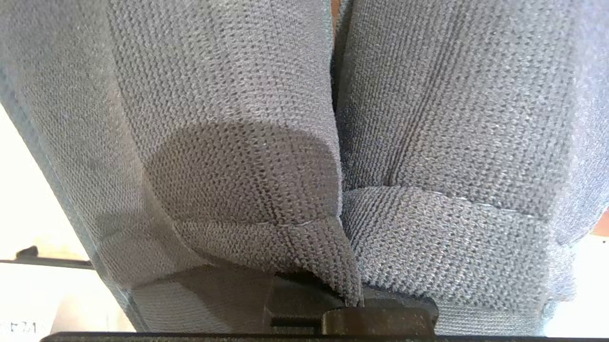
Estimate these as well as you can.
Is it the case that pixel x=65, y=323 is closer to the camera than pixel x=590, y=303? Yes or no?
yes
What depth would a depth sensor at the camera report for pixel x=68, y=320? Reply in plain English.
Somewhere near 14.3 inches.
what is distance of pixel x=64, y=299 to the camera
Reply in plain English.
It's about 14.6 inches away.
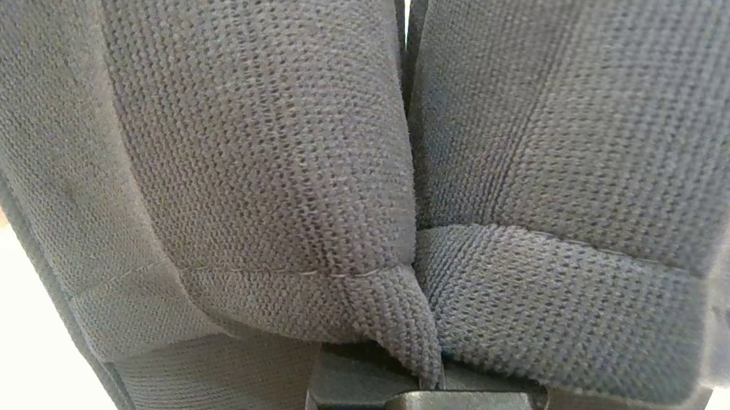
Is it the case that pixel x=9, y=297 is closer to the camera than pixel x=51, y=396? Yes or no?
no
What depth would a depth sensor at the camera report for pixel x=42, y=378? Reply in plain English.
Somewhere near 27.8 inches.
what is distance of pixel x=37, y=366 to the camera
Reply in plain English.
It's about 28.3 inches away.
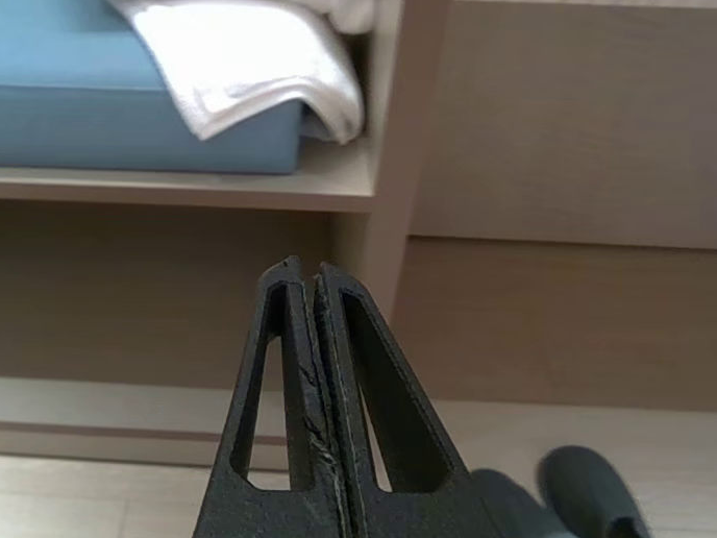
Is it the case that pixel x=664, y=395 is closer to the camera than pixel x=636, y=160? Yes or no?
yes
What depth would a depth sensor at the camera report for pixel x=613, y=91? Reply in plain English.
Somewhere near 44.2 inches.
what is distance of pixel x=700, y=117 to the camera
Reply in plain English.
It's about 45.7 inches away.
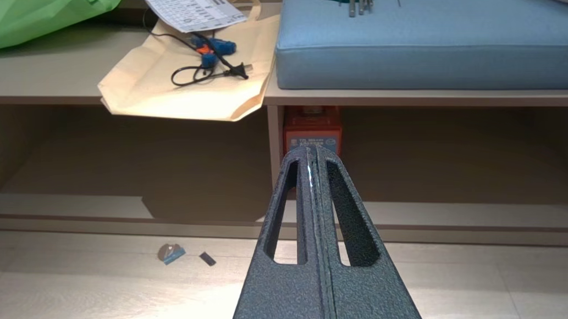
Is it the case that pixel x=425, y=14 is closer to the camera than pixel x=137, y=36? Yes or no?
yes
What depth would a depth sensor at the camera report for the shoe shelf at x=475, y=212? Reply in plain English.
Somewhere near 34.4 inches.
what is distance of pixel x=211, y=134 to the camera
Reply in plain English.
It's about 43.7 inches away.
